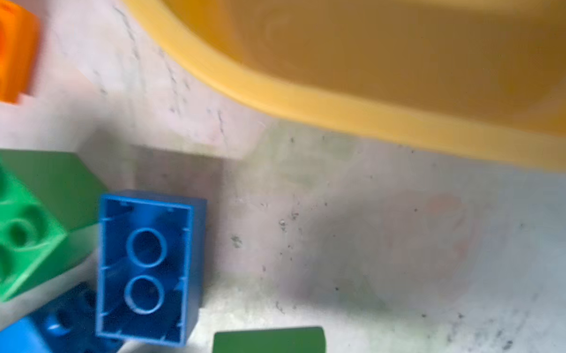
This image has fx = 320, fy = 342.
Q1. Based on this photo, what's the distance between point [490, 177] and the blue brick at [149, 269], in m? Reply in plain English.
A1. Straight-line distance, point [490, 177] to the blue brick at [149, 269]: 0.132 meters.

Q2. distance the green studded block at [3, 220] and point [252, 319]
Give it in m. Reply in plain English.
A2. The green studded block at [3, 220] and point [252, 319] sit about 0.092 meters from each other.

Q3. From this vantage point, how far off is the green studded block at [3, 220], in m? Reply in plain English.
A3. From where the picture was taken, the green studded block at [3, 220] is about 0.088 meters away.

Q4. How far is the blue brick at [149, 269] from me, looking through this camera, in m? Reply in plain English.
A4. From the look of it, the blue brick at [149, 269] is 0.110 meters from the camera.

